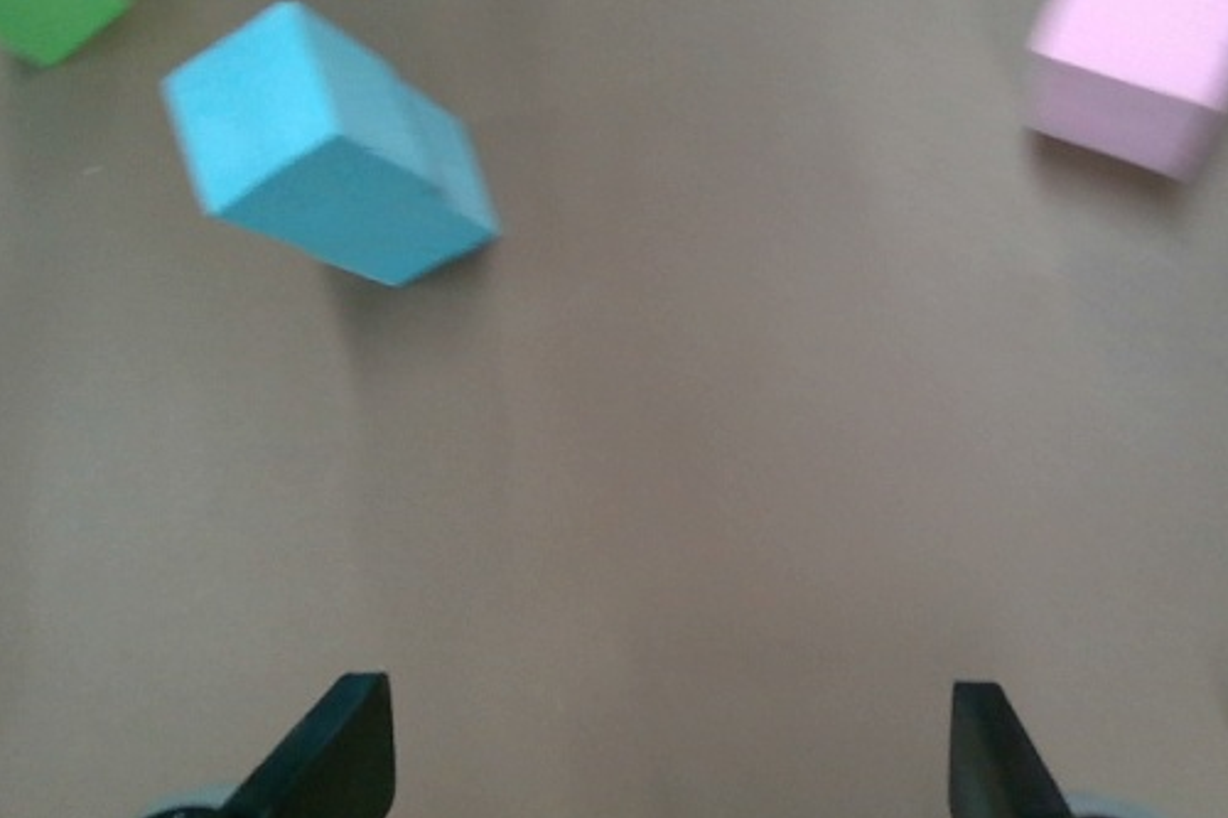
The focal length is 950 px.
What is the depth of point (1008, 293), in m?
0.371
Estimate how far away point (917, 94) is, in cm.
39.4
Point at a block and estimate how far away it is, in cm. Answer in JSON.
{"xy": [308, 143], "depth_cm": 33.4}
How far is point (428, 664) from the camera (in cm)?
40.9
